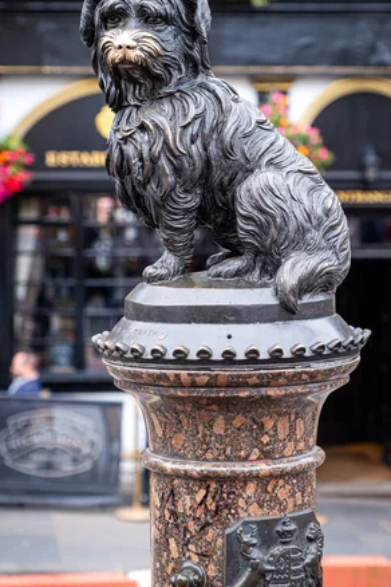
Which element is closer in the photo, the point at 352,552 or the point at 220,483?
the point at 220,483

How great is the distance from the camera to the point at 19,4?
10308 millimetres

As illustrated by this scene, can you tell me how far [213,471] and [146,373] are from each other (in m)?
0.37

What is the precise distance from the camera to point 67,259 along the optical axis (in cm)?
1085

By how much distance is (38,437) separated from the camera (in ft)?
31.6

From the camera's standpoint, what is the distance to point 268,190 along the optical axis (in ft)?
12.0

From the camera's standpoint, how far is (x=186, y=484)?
3.62 m

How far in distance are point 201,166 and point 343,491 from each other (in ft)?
25.3

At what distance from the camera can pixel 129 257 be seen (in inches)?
427

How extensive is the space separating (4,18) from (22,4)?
0.20 m

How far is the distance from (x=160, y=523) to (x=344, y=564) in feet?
13.5

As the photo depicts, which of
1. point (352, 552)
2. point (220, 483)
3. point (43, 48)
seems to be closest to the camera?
point (220, 483)

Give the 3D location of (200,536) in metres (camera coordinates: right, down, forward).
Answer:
(0.01, 0.76, 3.62)

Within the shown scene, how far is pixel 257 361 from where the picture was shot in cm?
341

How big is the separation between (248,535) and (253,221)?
976 mm

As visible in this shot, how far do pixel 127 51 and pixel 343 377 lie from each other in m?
1.23

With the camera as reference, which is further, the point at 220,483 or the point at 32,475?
the point at 32,475

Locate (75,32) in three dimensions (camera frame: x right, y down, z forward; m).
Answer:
(-1.09, -2.36, 10.35)

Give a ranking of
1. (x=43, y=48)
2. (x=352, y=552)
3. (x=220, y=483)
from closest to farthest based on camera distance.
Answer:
(x=220, y=483)
(x=352, y=552)
(x=43, y=48)

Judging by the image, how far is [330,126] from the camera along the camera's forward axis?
10686 mm

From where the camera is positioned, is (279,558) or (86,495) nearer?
(279,558)

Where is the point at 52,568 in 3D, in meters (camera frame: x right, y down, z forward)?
(-0.98, 1.89, 7.99)

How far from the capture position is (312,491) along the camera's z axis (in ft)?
12.4
